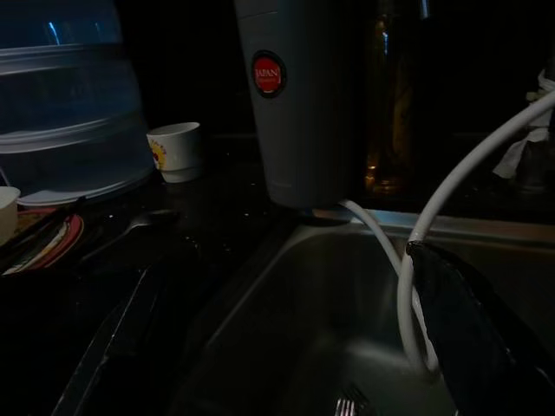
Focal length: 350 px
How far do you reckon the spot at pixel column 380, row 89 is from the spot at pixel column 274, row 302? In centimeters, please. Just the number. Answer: 26.4
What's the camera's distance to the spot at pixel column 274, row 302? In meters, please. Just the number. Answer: 0.386
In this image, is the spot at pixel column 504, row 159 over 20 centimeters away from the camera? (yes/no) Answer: yes
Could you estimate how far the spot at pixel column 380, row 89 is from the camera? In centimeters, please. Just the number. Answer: 38.6
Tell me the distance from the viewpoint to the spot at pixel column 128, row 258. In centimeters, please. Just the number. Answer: 36.8
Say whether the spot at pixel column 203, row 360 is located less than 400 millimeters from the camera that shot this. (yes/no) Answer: yes
